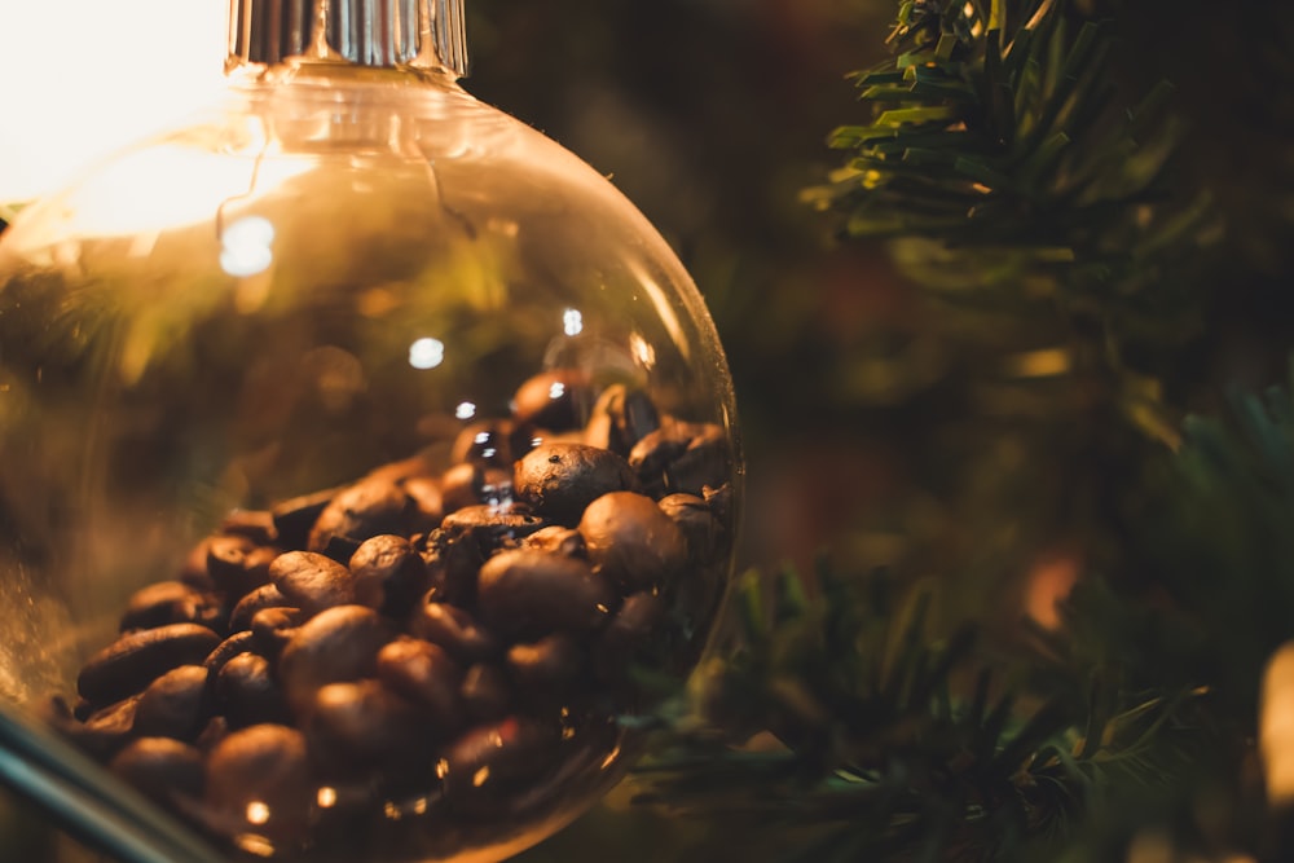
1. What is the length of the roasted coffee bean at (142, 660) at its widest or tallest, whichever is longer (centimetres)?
1.2 cm
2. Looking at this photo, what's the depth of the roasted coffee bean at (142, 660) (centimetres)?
14.0 cm
